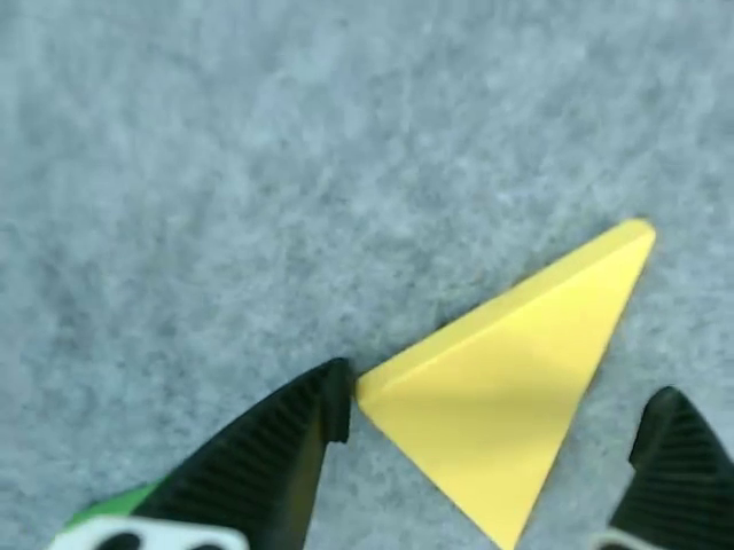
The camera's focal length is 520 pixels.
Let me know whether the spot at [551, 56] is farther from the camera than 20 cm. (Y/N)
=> N.
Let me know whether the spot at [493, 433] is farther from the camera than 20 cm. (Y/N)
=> N.
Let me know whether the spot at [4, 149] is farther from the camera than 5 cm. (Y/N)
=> Y.
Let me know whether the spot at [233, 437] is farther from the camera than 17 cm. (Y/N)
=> N.
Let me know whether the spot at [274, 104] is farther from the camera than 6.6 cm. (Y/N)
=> Y.
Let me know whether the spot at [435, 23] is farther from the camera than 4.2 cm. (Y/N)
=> Y.
